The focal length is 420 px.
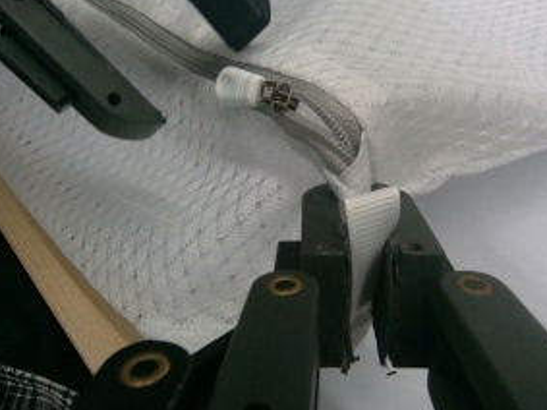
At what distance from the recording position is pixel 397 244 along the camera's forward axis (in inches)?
2.95

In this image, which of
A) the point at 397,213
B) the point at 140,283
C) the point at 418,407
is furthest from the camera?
the point at 140,283

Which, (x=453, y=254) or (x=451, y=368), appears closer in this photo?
(x=451, y=368)

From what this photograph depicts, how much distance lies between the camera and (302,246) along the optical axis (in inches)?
3.02

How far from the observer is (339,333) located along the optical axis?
0.075 meters

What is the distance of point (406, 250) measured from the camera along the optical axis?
2.89 inches

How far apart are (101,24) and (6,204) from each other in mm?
93

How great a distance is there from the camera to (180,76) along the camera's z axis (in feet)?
0.590

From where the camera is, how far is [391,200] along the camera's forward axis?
0.262ft

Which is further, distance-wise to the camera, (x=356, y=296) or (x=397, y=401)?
(x=397, y=401)

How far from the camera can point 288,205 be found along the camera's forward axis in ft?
0.484

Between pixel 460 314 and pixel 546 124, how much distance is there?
12.5 centimetres

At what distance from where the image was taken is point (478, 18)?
0.636 ft

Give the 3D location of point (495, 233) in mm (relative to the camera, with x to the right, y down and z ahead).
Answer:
(82, 10, 148)

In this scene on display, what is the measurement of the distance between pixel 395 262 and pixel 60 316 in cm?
14.4

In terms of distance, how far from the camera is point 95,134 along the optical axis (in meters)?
0.190

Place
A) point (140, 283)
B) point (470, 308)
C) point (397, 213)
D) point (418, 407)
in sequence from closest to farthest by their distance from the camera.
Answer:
point (470, 308) < point (397, 213) < point (418, 407) < point (140, 283)

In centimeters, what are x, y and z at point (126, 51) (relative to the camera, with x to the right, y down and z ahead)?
(-6.6, -7.0, 19.6)

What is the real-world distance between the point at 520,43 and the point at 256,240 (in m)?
0.152

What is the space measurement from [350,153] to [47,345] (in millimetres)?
222

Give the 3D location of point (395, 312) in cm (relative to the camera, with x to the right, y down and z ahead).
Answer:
(2.2, 1.9, 7.4)

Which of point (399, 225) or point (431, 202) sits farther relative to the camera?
point (431, 202)

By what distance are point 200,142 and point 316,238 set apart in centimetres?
10.7
